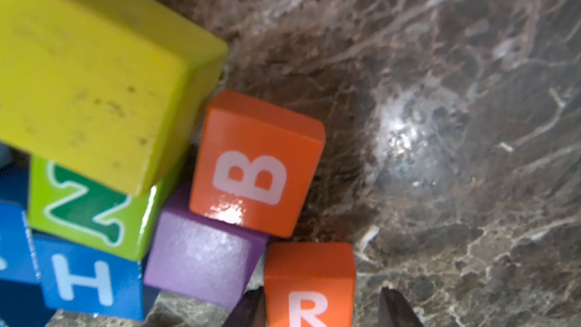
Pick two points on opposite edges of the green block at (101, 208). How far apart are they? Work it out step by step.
True size ~ 3.3 cm
Edge pixels: (29, 207), (160, 210)
Apparent size = sqrt((160 - 29)**2 + (210 - 207)**2) = 131 px
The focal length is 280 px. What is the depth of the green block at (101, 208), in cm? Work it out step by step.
Depth = focal length * true size / apparent size = 280 * 3.3 / 131 = 7.1 cm
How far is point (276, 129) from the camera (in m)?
0.068
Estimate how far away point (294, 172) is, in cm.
7.2
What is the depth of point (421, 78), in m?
0.079
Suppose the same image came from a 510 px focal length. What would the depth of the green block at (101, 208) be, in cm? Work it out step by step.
Depth = focal length * true size / apparent size = 510 * 3.3 / 131 = 12.8 cm
